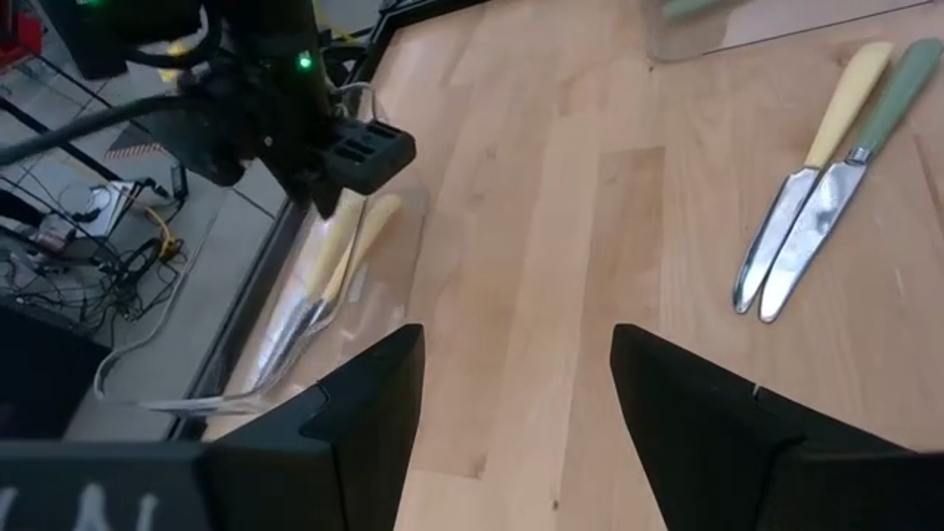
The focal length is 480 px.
[request] gripper pushed 45 cm where it points... still short of the green-handled knife at 834,192? True or false?
[reply] False
[request] Current distance from fingertips to the yellow handle at 388,204 in cm?
[reply] 36.3 cm
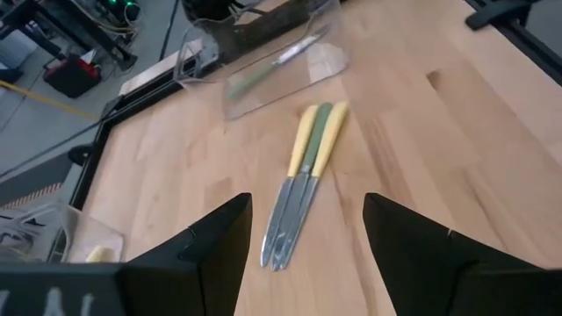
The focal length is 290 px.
[request] gripper pushed 50 cm where it points... still short of the green-handled knife at 301,179? True or false?
[reply] False
[request] Current distance from fingertips to the yellow handle at 309,115 in cm?
[reply] 29.7 cm
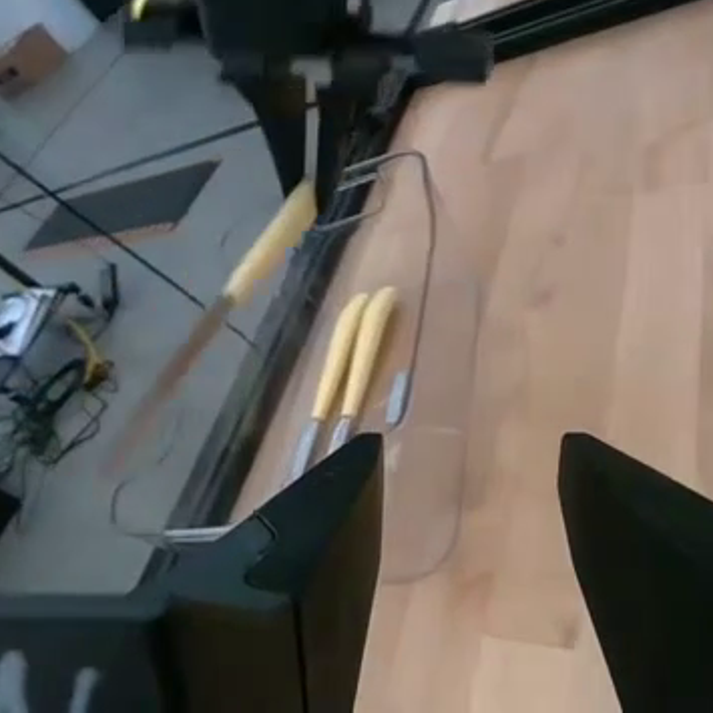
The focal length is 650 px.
[request] gripper pushed 70 cm where it points... still short of the yellow-handled utensil at 380,308? True or false?
[reply] False
